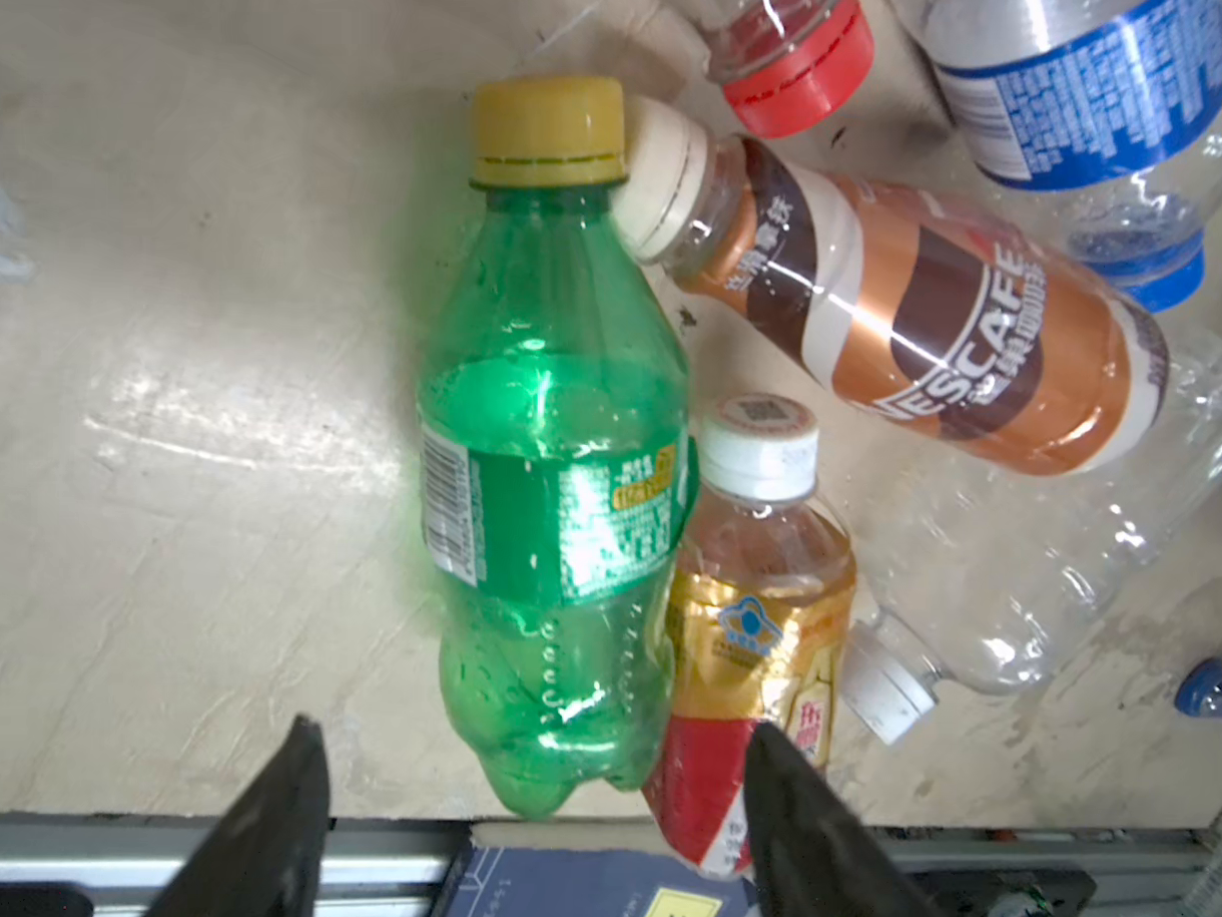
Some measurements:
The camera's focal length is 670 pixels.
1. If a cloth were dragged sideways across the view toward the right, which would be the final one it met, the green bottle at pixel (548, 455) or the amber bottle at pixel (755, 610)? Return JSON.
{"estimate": "the amber bottle"}
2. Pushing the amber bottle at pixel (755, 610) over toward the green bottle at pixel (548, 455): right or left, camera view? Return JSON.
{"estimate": "left"}
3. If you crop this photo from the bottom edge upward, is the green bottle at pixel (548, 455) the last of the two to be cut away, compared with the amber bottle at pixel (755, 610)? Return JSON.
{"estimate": "yes"}
